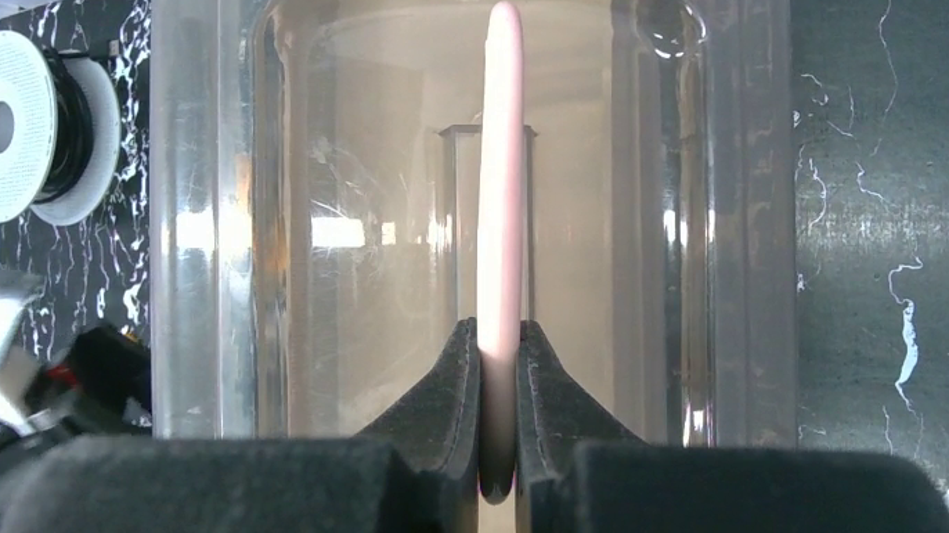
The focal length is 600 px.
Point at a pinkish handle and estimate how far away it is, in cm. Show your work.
Position in the image: (501, 166)
Edges: (496, 503), (505, 2)
Span in pixels = sqrt((505 - 496)^2 + (503 - 2)^2) = 501 px
True span ≈ 9.3 cm
Depth = focal length * true span / span in pixels = 600 * 9.3 / 501 = 11.1 cm
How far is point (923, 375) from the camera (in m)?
0.34
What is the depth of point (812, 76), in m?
0.36
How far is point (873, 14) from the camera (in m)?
0.35
